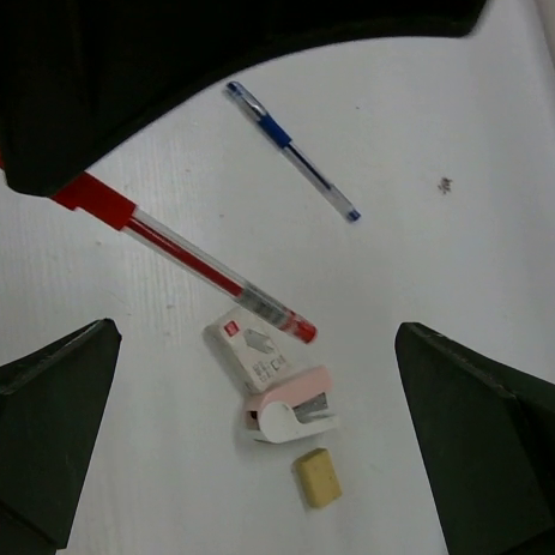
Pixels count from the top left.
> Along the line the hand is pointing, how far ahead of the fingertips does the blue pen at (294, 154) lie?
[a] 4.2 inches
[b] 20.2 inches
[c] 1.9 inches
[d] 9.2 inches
d
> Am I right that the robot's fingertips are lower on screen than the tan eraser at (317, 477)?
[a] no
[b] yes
a
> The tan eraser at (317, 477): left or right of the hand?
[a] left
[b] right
b
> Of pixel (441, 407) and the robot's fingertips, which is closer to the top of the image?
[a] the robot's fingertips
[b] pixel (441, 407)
a
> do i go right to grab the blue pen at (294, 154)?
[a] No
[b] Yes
b
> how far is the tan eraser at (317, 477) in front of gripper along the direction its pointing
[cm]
1.7 centimeters.
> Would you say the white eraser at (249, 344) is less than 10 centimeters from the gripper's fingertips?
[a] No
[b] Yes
a
